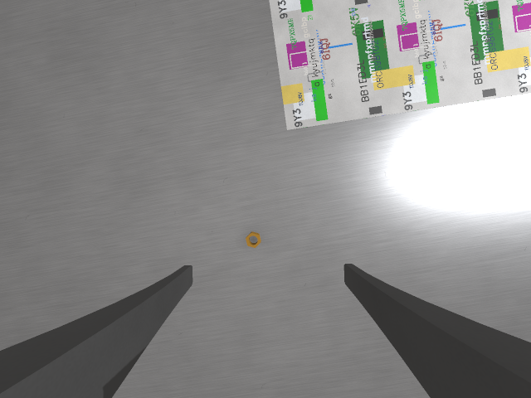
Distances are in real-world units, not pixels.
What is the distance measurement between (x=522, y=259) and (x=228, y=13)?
35.8cm

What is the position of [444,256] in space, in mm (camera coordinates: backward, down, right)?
(-173, 54, 168)

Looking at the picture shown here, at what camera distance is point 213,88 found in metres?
0.18

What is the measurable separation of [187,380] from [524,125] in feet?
1.31

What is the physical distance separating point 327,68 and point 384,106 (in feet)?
0.21

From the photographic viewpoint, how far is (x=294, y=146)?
0.576 ft

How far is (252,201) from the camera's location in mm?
178

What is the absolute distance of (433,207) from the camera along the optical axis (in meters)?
0.17

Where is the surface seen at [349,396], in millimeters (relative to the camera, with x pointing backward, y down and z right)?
(-178, 191, 81)

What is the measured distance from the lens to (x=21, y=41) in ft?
0.60

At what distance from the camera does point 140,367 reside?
0.18 m

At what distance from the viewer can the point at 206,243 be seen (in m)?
0.18

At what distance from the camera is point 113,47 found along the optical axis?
180 mm

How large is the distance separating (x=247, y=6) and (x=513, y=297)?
1.212ft
